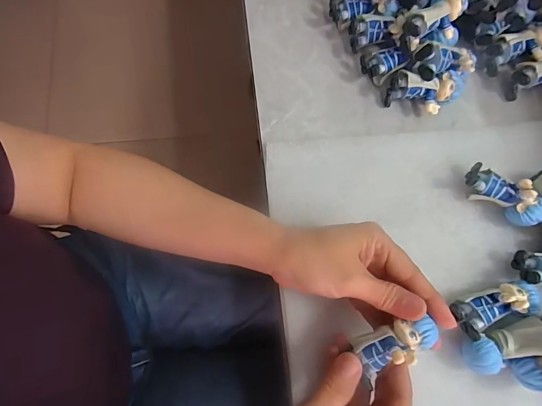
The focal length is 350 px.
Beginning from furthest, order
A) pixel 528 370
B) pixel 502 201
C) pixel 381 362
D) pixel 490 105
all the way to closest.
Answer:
1. pixel 490 105
2. pixel 502 201
3. pixel 528 370
4. pixel 381 362

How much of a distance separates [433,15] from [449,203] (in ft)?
0.503

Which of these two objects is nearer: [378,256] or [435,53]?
[378,256]

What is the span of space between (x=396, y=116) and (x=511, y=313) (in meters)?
0.185

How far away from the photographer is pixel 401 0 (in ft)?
1.058

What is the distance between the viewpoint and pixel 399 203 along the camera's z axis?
311 millimetres

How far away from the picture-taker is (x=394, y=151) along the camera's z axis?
0.320 m

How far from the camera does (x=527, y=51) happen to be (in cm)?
33.6

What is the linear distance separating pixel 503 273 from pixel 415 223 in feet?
0.260

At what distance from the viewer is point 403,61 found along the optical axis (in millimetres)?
325

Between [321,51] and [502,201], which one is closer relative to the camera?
[502,201]

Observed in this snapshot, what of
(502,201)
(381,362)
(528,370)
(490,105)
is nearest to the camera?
(381,362)

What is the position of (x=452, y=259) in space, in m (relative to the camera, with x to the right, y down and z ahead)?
(0.150, 0.048, 0.308)

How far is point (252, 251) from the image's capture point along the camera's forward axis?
262 mm

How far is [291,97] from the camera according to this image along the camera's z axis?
0.330 metres

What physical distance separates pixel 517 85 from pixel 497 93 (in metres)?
0.016

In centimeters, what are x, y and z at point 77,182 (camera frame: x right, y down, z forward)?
(-16.2, -1.7, 27.9)

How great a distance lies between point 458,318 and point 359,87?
0.709ft

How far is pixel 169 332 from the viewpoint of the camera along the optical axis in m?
0.446

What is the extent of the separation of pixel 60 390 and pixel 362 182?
10.81 inches

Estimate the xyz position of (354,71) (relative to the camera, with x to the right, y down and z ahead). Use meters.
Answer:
(0.078, -0.126, 0.343)

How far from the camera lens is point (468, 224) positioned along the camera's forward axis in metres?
0.314
